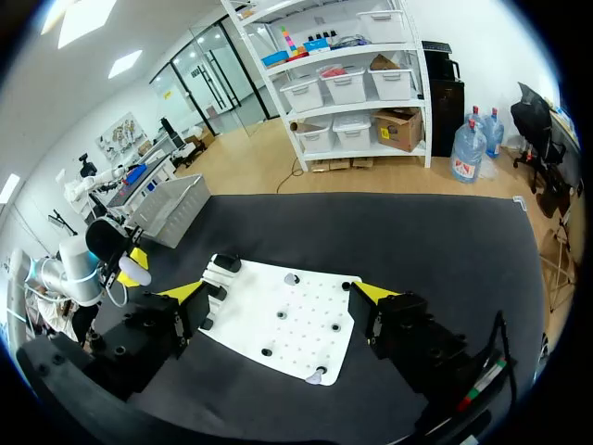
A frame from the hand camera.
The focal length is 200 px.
Between the spot at (174, 72) and the spot at (277, 50), the object deeper in the scene is the spot at (174, 72).
The direct distance between the spot at (193, 133) and the spot at (296, 108) works out to 3.28 m.
The estimated distance from the spot at (174, 72) to the spot at (208, 162) is 2.70 m.
In the depth comparison of the spot at (193, 133) and the spot at (448, 205), the closer one is the spot at (448, 205).
Looking at the spot at (197, 272) and the spot at (208, 162), what sits nearer the lens is the spot at (197, 272).
In camera coordinates, the spot at (296, 108) has a depth of 1.35 m.
The distance separating the spot at (277, 50) and the spot at (197, 272) is roughly 1.81 m.
